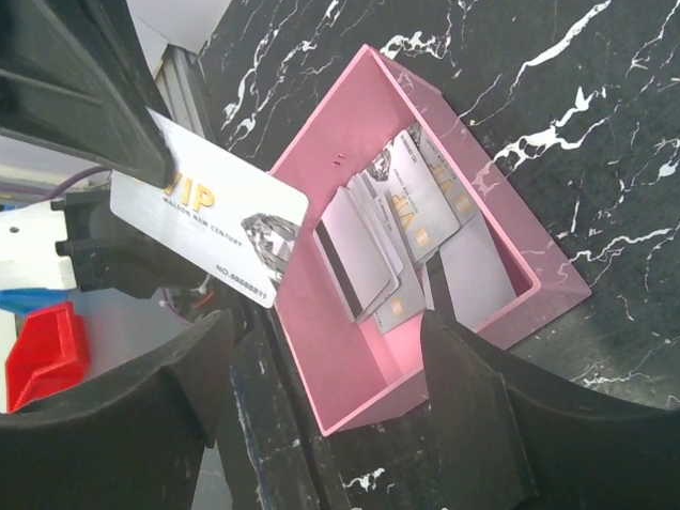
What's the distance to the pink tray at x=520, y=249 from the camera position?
About 19.4 cm.
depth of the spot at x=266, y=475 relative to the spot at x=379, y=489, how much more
About 8.8 cm.
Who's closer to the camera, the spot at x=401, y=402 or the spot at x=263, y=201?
The spot at x=263, y=201.
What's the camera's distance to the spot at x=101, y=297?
About 72.9 cm.
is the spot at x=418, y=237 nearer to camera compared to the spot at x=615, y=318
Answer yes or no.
No.
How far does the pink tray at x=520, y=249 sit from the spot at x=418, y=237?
About 10.9 cm.
